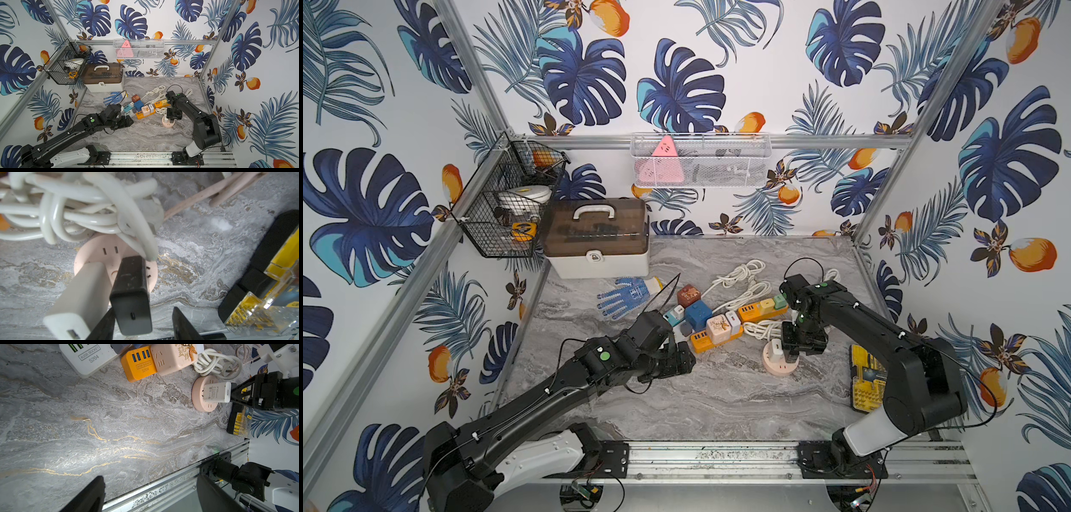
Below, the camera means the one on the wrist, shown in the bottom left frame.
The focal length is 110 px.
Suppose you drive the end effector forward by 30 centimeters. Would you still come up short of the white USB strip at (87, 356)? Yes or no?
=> no
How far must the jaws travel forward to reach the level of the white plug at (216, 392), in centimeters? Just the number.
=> 23.2
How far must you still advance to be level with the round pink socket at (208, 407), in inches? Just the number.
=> 10.1
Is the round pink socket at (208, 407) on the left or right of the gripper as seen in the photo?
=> right
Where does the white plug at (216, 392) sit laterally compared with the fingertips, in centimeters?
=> 16.9 to the right
